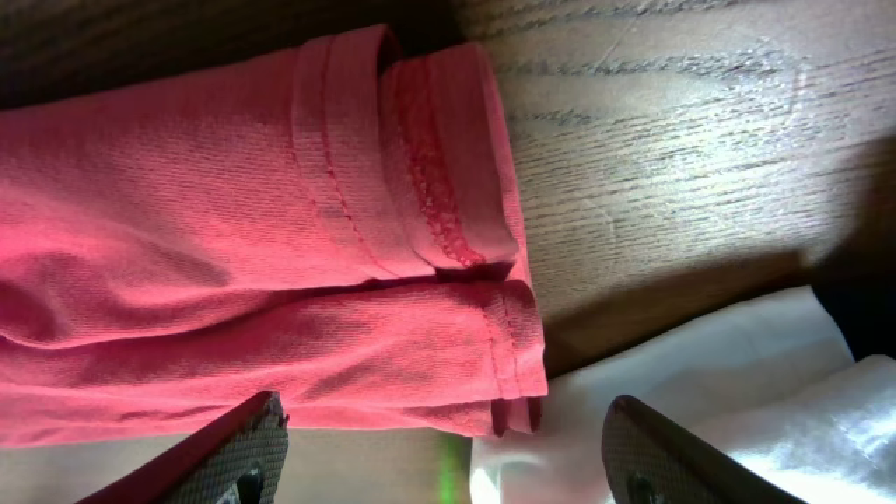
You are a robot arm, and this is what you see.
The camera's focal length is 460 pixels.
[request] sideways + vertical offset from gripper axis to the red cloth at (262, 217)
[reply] 34mm to the left and 41mm up, then it's aligned.
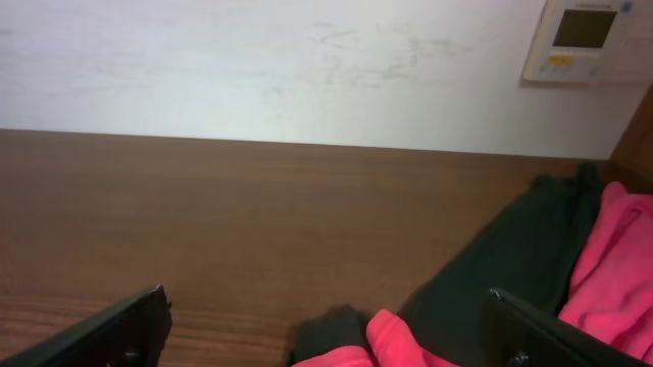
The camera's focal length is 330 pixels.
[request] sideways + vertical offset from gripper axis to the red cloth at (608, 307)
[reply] 259mm to the right and 157mm down, then it's aligned.
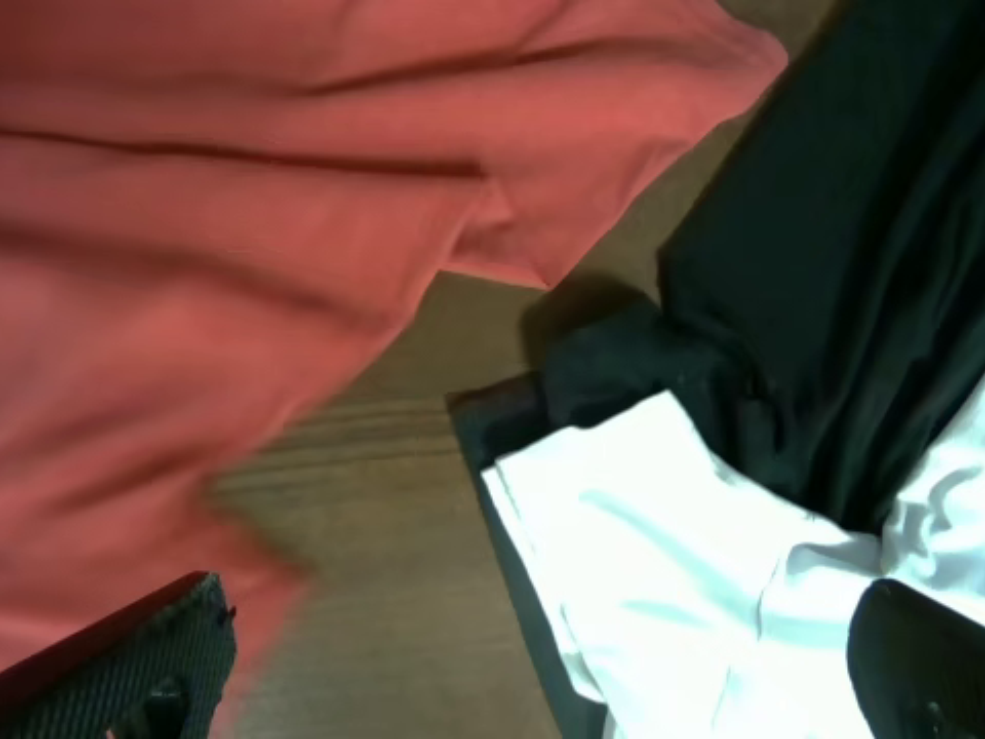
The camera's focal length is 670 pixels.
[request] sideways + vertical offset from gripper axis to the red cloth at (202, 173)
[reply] 157mm to the left and 26mm up, then it's aligned.
